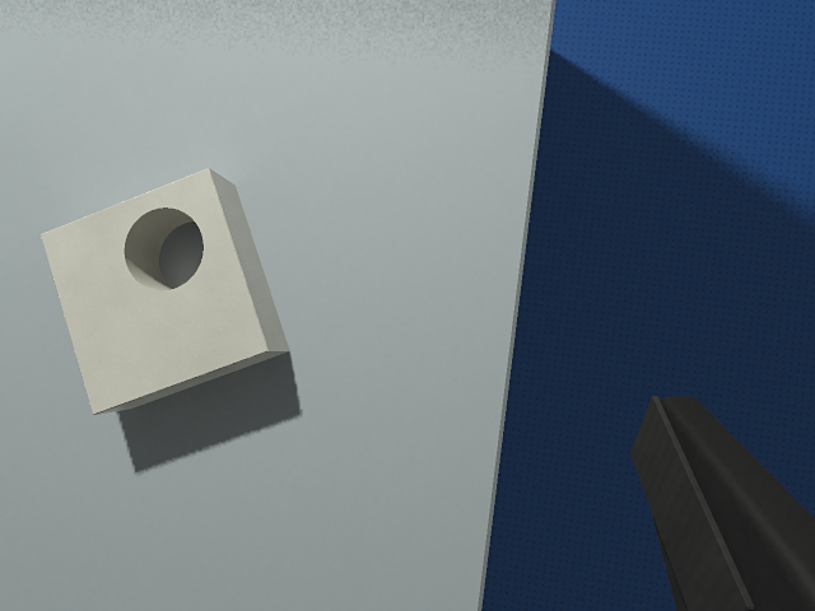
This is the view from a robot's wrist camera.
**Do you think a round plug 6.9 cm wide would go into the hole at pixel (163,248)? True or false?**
False

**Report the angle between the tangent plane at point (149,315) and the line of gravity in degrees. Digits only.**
90

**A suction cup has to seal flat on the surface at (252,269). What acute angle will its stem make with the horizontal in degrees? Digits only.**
0

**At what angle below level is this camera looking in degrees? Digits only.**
82

